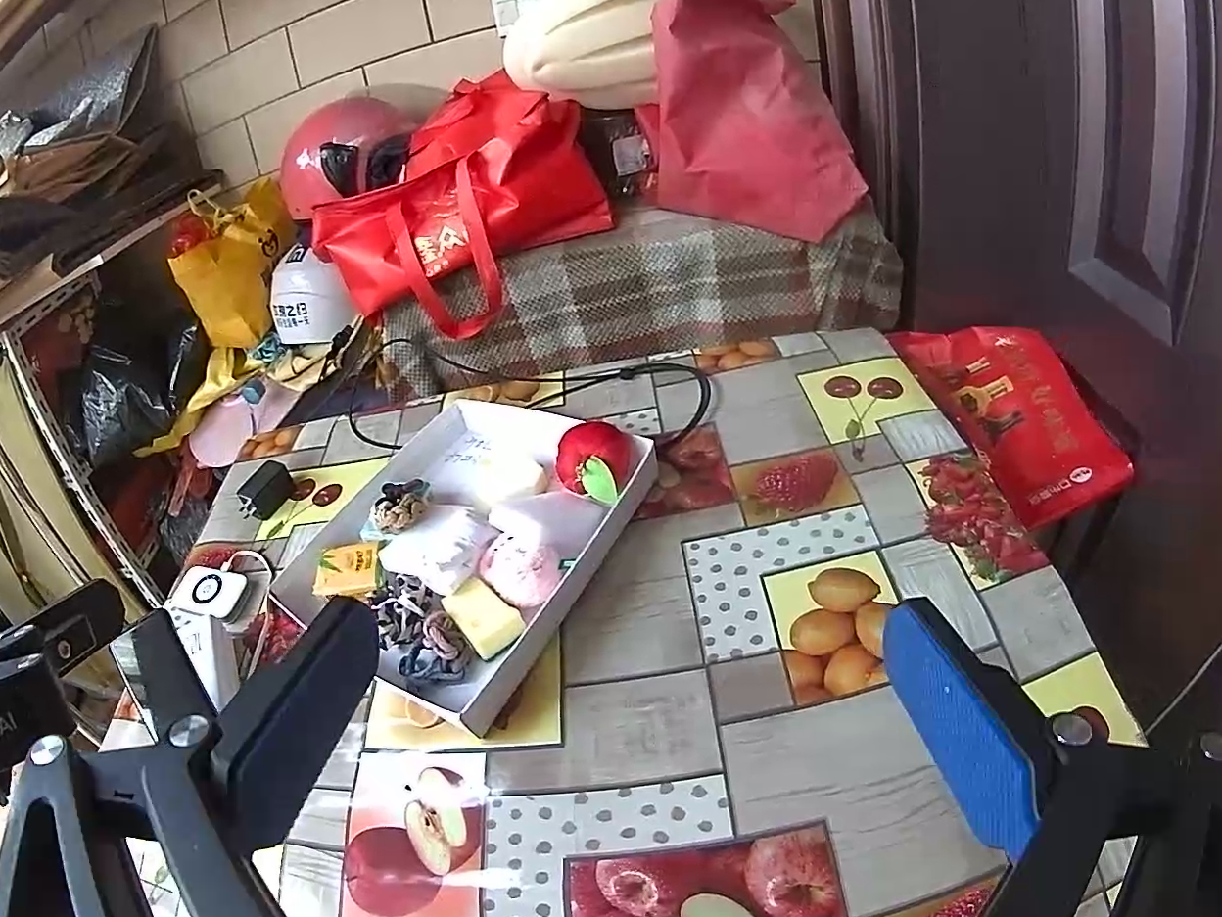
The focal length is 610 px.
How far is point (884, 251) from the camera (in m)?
0.732
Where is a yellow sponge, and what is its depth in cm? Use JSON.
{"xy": [488, 621], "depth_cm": 42.8}
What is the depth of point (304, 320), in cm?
87.7
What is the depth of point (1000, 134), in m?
0.631
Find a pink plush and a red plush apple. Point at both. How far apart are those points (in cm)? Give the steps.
Pink plush: at (526, 573), depth ≈ 44.5 cm
Red plush apple: at (590, 454), depth ≈ 52.7 cm
Offset in the image plane ≈ 9.8 cm
Depth offset = 52.7 - 44.5 = 8.2 cm
Straight-line distance = √(offset in the image plane² + depth offset²) = √(9.8² + 8.2²) = 12.8 cm
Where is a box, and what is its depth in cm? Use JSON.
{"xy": [509, 666], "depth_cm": 39.6}
